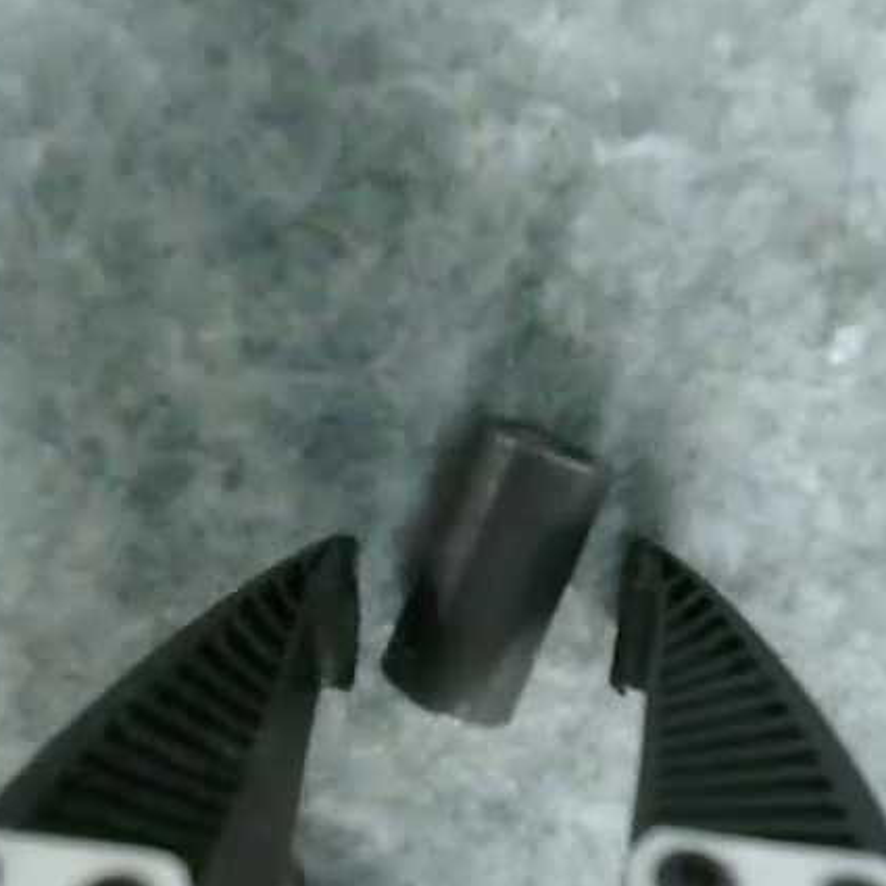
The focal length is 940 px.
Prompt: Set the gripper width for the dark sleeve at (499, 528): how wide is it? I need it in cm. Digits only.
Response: 2.1

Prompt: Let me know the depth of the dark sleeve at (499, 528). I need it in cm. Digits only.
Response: 11.5

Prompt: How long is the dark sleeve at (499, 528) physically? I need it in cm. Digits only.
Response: 3.8

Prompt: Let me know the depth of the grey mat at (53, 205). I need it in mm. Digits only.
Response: 130

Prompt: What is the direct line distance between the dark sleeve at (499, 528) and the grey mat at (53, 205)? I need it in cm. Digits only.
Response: 7.5

